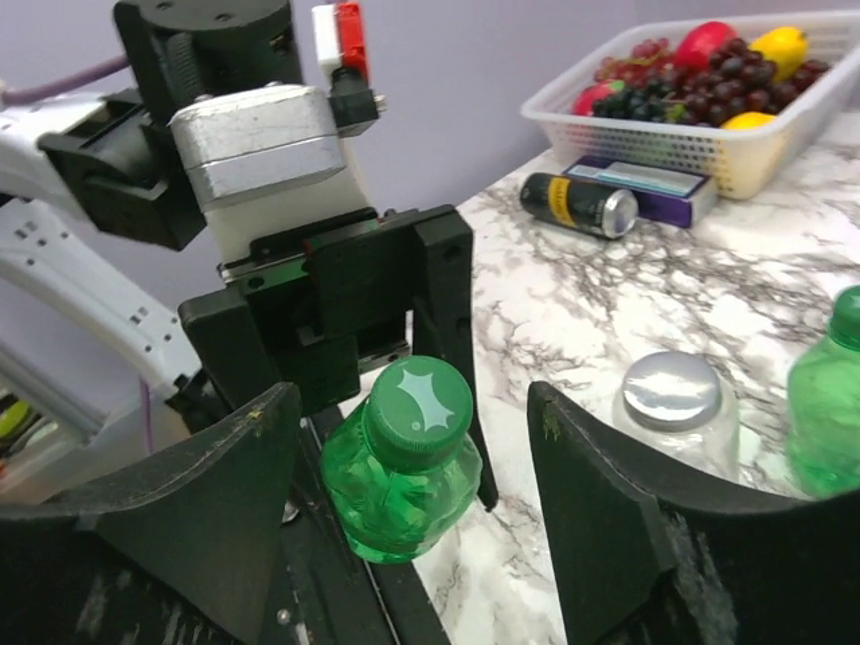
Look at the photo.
If the box drawn around the green cap located at 419,406 is expanded until it covers the small cap located at 669,389 too, which vertical edge of the box stays where it was, the right or left one?
1) right 2) left
2
If image x increased to the left instead, would the x of the green cap located at 419,406 minus the x of the small cap located at 669,389 be positive or negative?
1) positive 2) negative
1
If the arm drove the camera straight at either of the green bottle located at 401,462 or the small cap located at 669,389 at the same speed, which would leave less time to stop before impact?
1) the green bottle 2) the small cap
1
